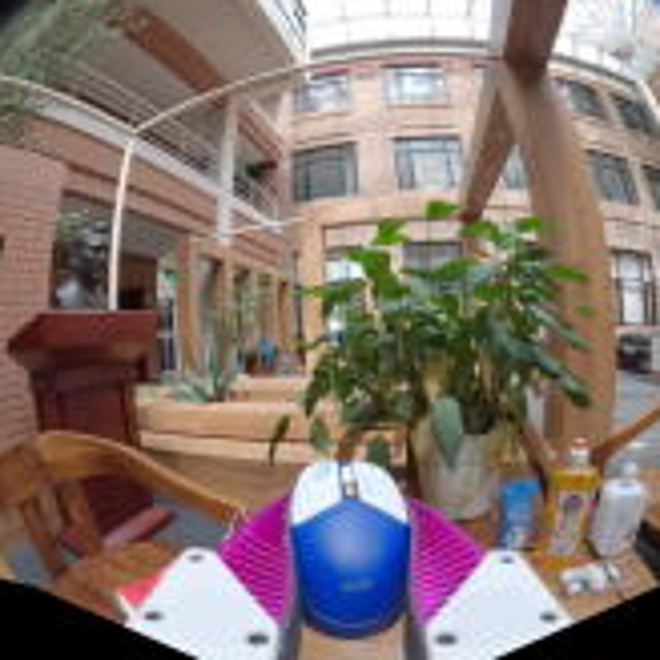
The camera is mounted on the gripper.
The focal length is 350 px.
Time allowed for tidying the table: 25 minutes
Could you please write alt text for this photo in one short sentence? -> A gripper holds a blue and white computer mouse near a leafy potted plant in a bright atrium.
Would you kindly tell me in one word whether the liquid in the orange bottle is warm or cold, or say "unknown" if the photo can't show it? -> Unknown
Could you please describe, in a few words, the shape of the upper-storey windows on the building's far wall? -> Roughly rectangular
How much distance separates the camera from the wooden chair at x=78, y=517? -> 664 mm
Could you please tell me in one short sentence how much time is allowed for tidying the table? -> The time allowed for tidying the table is 25 minutes.
